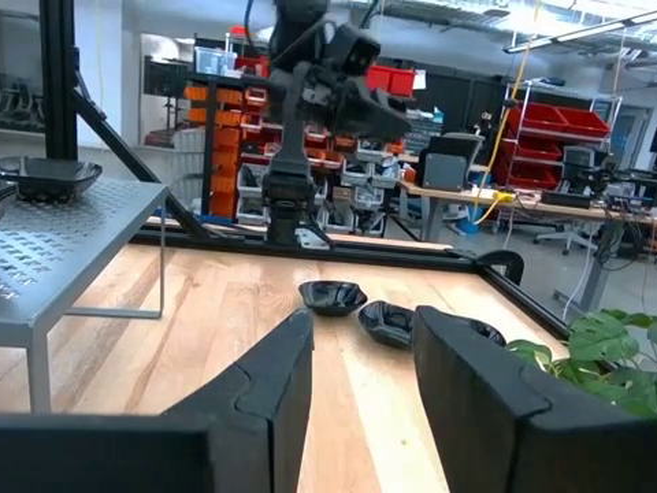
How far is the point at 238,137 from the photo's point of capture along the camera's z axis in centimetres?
249.9

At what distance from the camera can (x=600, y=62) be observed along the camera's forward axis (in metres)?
4.506

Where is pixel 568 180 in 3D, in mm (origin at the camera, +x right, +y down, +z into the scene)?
(1838, -509, 3436)

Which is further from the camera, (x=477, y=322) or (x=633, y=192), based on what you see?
(x=633, y=192)

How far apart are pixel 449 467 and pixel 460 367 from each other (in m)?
0.022

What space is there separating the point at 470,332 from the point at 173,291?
1.790 feet

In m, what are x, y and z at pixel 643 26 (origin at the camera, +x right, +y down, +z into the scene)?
(3.019, -2.105, 4.306)

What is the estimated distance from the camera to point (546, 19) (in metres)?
4.367

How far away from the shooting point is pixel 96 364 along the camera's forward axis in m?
0.406

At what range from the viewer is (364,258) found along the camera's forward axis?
0.789 metres

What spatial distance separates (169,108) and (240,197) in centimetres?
269.1

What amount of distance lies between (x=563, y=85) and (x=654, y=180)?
5.184 ft

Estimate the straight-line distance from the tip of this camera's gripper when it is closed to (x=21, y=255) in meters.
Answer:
0.216

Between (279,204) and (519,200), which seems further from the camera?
(519,200)

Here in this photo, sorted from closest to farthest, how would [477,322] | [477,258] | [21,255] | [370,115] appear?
[21,255] → [370,115] → [477,322] → [477,258]

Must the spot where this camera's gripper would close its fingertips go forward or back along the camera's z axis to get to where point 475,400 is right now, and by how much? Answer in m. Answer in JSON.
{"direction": "back", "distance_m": 0.036}

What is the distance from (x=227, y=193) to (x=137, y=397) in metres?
2.373

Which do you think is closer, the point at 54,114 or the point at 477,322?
the point at 477,322

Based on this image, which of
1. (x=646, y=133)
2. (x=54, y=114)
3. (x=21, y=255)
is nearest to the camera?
(x=21, y=255)

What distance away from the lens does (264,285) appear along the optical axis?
25.34 inches

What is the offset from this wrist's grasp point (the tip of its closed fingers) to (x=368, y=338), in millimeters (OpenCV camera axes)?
(40, 90, 418)

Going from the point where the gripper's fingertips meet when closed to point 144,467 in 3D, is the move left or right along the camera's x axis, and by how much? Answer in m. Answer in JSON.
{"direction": "left", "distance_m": 0.023}

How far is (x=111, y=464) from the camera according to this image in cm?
3.6

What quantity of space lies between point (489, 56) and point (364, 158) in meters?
3.133

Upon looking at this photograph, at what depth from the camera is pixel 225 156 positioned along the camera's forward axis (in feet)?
8.704

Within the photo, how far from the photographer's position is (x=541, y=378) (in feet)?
0.228

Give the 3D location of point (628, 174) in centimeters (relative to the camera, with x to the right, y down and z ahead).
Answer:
(216.6, -51.9, 323.9)
